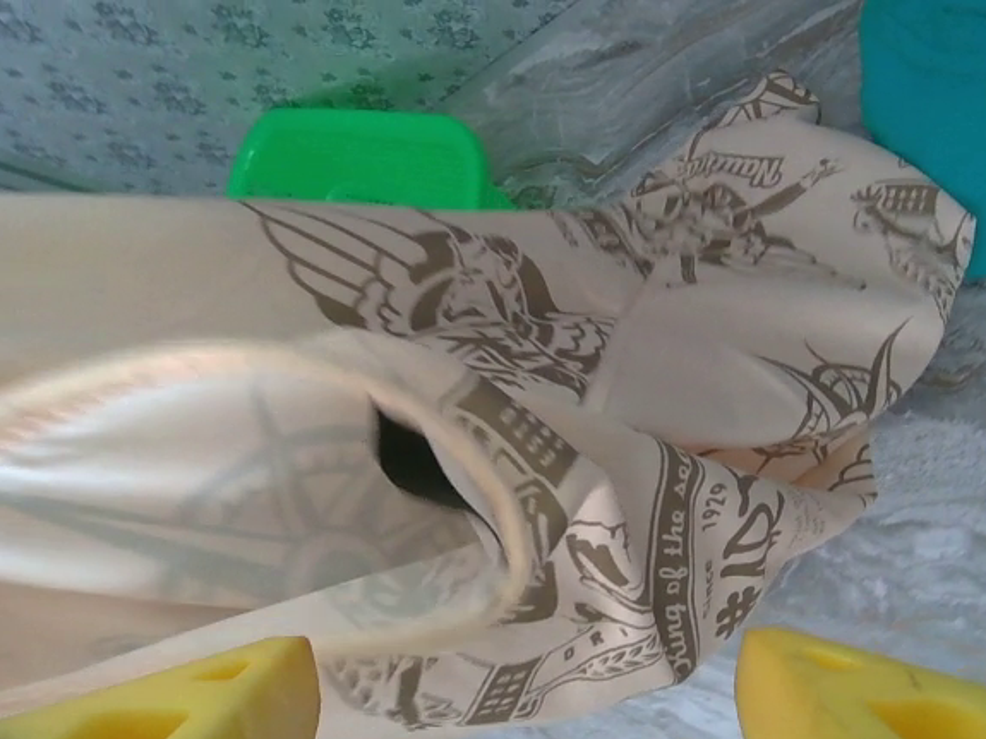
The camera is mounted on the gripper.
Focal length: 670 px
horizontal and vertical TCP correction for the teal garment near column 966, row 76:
Right 20 centimeters / up 8 centimeters.
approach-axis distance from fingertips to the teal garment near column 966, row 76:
27 centimeters.
